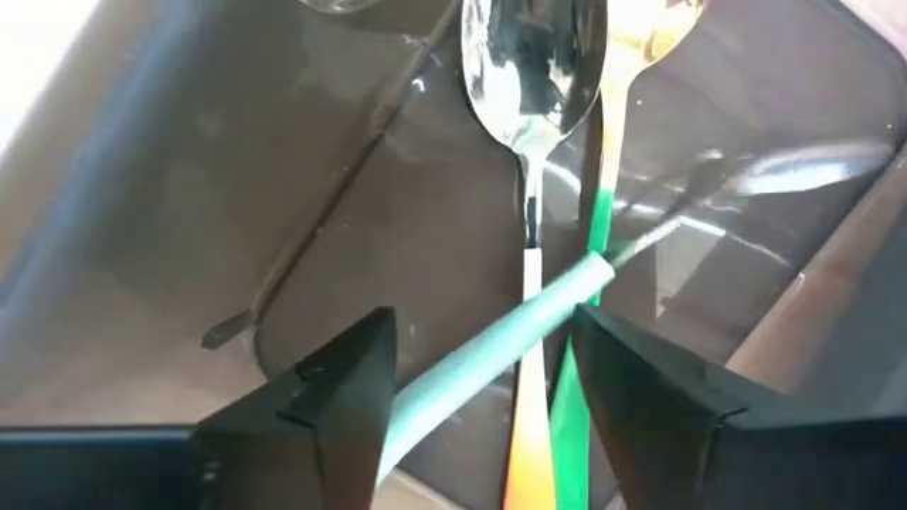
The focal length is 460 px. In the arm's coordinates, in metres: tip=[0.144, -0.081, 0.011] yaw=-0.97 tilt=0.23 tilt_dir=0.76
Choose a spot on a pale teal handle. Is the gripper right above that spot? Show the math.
Pale teal handle: at (495, 340)
Going straight down, the gripper lands at: (491, 318)
Offset right in the image ≈ 0.001 m
Offset up in the image ≈ -0.004 m
Image right, in the arm's axes = (cos(yaw), sin(yaw)) = (cos(-0.97), sin(-0.97)) = (0.565, -0.825)
Image up, in the arm's axes = (-sin(yaw), cos(yaw)) = (0.825, 0.565)
Move = offset right × image right + offset up × image up = 0.001 × (0.565, -0.825) + (-0.004) × (0.825, 0.565) = (-0.003, -0.003) m
Target = tip + move = (0.144, -0.081) + (-0.003, -0.003) = (0.141, -0.084) m
Distance to move = √((-0.003)² + (-0.003)²) = 0.004 m
Lined up (within 0.02 m)? 0.004 < 0.02, so yes
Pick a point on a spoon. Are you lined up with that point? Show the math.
Spoon: at (532, 64)
Going straight down, the gripper lands at: (491, 318)
Offset right in the image ≈ 0.009 m
Offset up in the image ≈ 0.062 m
Image right, in the arm's axes = (cos(yaw), sin(yaw)) = (cos(-0.97), sin(-0.97)) = (0.565, -0.825)
Image up, in the arm's axes = (-sin(yaw), cos(yaw)) = (0.825, 0.565)
Move = offset right × image right + offset up × image up = 0.009 × (0.565, -0.825) + 0.062 × (0.825, 0.565) = (0.056, 0.028) m
Target = tip + move = (0.144, -0.081) + (0.056, 0.028) = (0.200, -0.053) m
Distance to move = √(0.056² + 0.028²) = 0.063 m
Lined up (within 0.02 m)? 0.063 ≥ 0.02, so no
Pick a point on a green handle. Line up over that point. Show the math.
Green handle: at (570, 422)
Going straight down, the gripper lands at: (491, 318)
Offset right in the image ≈ 0.023 m
Offset up in the image ≈ -0.033 m
Image right, in the arm's axes = (cos(yaw), sin(yaw)) = (cos(-0.97), sin(-0.97)) = (0.565, -0.825)
Image up, in the arm's axes = (-sin(yaw), cos(yaw)) = (0.825, 0.565)
Move = offset right × image right + offset up × image up = 0.023 × (0.565, -0.825) + (-0.033) × (0.825, 0.565) = (-0.014, -0.038) m
Target = tip + move = (0.144, -0.081) + (-0.014, -0.038) = (0.130, -0.119) m
Distance to move = √((-0.014)² + (-0.038)²) = 0.040 m
Lined up already (within 0.02 m)? 0.040 ≥ 0.02, so no
